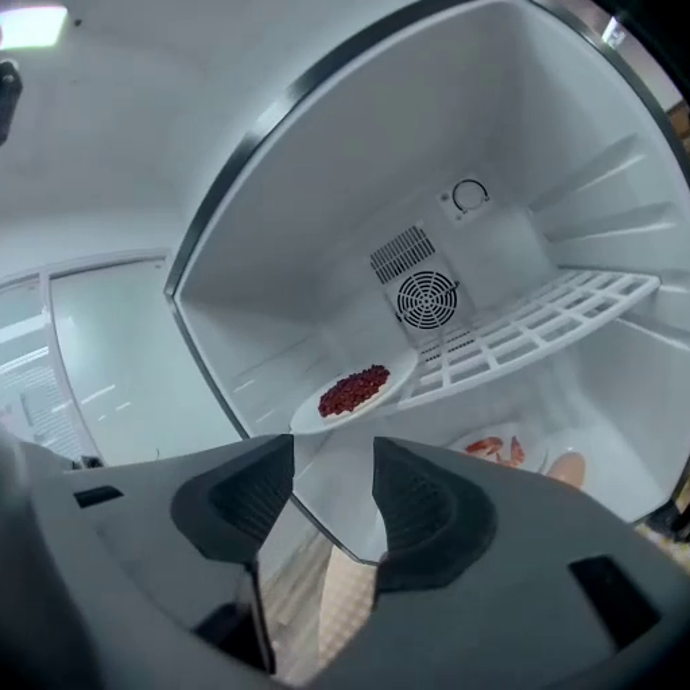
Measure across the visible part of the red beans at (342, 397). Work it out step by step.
True span ~ 8.5 cm
Edge pixels: (319, 414), (386, 368)
Span in pixels = sqrt((386 - 319)**2 + (414 - 368)**2) = 81 px
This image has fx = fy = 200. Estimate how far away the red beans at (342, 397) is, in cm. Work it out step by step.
Distance = focal length * true span / span in pixels = 200 * 8.5 / 81 = 21.0 cm
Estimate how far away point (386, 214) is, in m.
0.253
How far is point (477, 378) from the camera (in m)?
0.114
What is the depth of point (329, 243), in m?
0.258
